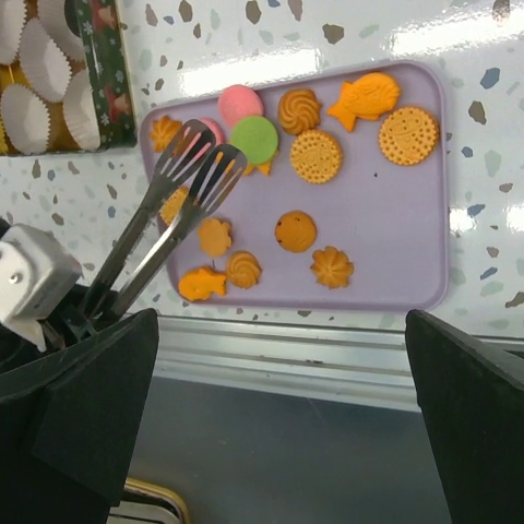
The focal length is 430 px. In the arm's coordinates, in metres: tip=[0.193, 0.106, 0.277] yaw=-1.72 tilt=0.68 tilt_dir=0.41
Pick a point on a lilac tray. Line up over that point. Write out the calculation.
Lilac tray: at (381, 212)
Spot straight below the gripper: (401, 204)
Gap right in the picture ≈ -0.017 m
Gap up in the picture ≈ -0.008 m
Picture right, in the arm's axes = (cos(yaw), sin(yaw)) = (cos(-1.72), sin(-1.72)) = (-0.149, -0.989)
Picture up, in the arm's axes = (-sin(yaw), cos(yaw)) = (0.989, -0.149)
Move = gap right × picture right + gap up × picture up = -0.017 × (-0.149, -0.989) + (-0.008) × (0.989, -0.149) = (-0.005, 0.018) m
Goal = tip + move = (0.193, 0.106) + (-0.005, 0.018) = (0.188, 0.124) m
Length of the move = √((-0.005)² + 0.018²) = 0.019 m
Lined up before moving (within 0.02 m)? 0.019 < 0.02, so yes
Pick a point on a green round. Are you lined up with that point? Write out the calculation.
Green round: at (255, 137)
Spot straight below the gripper: (401, 204)
Gap right in the picture ≈ -0.132 m
Gap up in the picture ≈ 0.057 m
Picture right, in the arm's axes = (cos(yaw), sin(yaw)) = (cos(-1.72), sin(-1.72)) = (-0.149, -0.989)
Picture up, in the arm's axes = (-sin(yaw), cos(yaw)) = (0.989, -0.149)
Move = gap right × picture right + gap up × picture up = -0.132 × (-0.149, -0.989) + 0.057 × (0.989, -0.149) = (0.076, 0.122) m
Goal = tip + move = (0.193, 0.106) + (0.076, 0.122) = (0.269, 0.228) m
Length of the move = √(0.076² + 0.122²) = 0.144 m
Lined up (within 0.02 m)? 0.144 ≥ 0.02, so no
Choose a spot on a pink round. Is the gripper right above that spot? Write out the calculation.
Pink round: at (238, 103)
Spot straight below the gripper: (401, 204)
Gap right in the picture ≈ -0.151 m
Gap up in the picture ≈ 0.088 m
Picture right, in the arm's axes = (cos(yaw), sin(yaw)) = (cos(-1.72), sin(-1.72)) = (-0.149, -0.989)
Picture up, in the arm's axes = (-sin(yaw), cos(yaw)) = (0.989, -0.149)
Move = gap right × picture right + gap up × picture up = -0.151 × (-0.149, -0.989) + 0.088 × (0.989, -0.149) = (0.110, 0.136) m
Goal = tip + move = (0.193, 0.106) + (0.110, 0.136) = (0.303, 0.242) m
Length of the move = √(0.110² + 0.136²) = 0.175 m
Lined up (within 0.02 m)? 0.175 ≥ 0.02, so no
